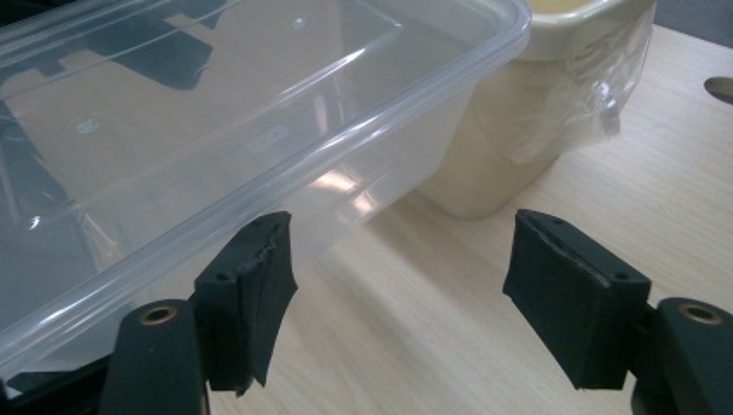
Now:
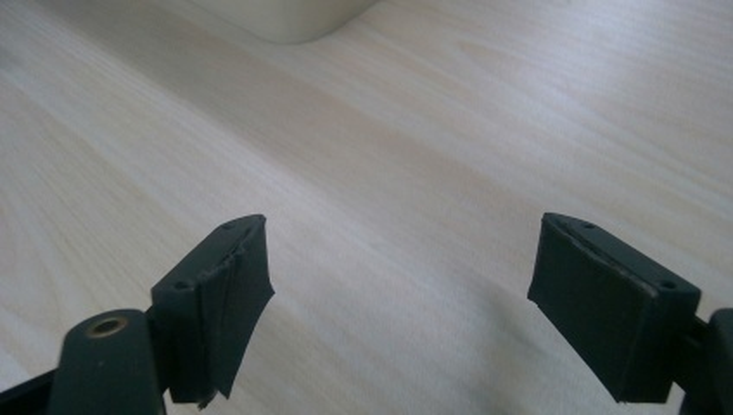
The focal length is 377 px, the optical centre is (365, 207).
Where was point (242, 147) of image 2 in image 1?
[443, 298]
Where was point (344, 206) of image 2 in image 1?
[514, 353]
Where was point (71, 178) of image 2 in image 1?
[337, 304]
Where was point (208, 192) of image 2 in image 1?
[426, 329]
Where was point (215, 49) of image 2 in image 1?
[413, 215]
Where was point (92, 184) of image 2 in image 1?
[351, 310]
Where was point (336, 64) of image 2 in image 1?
[497, 240]
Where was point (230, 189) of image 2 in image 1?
[440, 328]
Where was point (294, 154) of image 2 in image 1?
[478, 308]
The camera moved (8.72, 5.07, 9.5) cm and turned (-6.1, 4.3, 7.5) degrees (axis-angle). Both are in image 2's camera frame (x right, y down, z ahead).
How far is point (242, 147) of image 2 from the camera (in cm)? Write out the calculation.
Same point in image 1: (443, 298)
Lens distortion: small
Corrected for the turn = (443, 298) rotated by (6.1, -4.3, -7.5) degrees = (421, 247)
Parallax in x = 421 - 242 = 179 px
Pixels from centre = 421 - 365 = 56 px
Depth = (focal length * move right - pixels from centre * move ahead) / parallax = (377 * 8.72 - 56 * 9.5) / 179 = (3287.44 - 532) / 179 = 2755.44 / 179 = 15.4 cm
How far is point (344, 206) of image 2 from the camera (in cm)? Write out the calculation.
Same point in image 1: (514, 353)
Lens distortion: small
Corrected for the turn = (514, 353) rotated by (6.1, -4.3, -7.5) degrees = (492, 288)
Parallax in x = 492 - 344 = 148 px
Pixels from centre = 492 - 365 = 127 px
Depth = (focal length * move right - pixels from centre * move ahead) / parallax = (377 * 8.72 - 127 * 9.5) / 148 = (3287.44 - 1206.5) / 148 = 2080.94 / 148 = 14.1 cm
